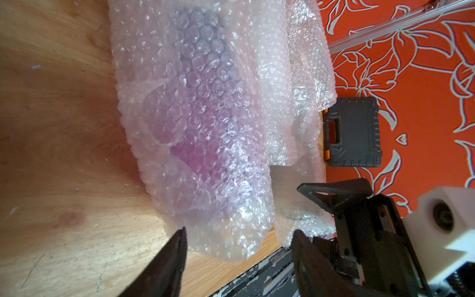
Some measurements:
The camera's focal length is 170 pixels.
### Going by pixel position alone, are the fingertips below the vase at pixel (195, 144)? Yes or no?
Yes

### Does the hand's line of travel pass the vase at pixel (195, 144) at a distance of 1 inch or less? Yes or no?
No

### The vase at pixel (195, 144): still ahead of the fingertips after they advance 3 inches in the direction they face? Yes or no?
No

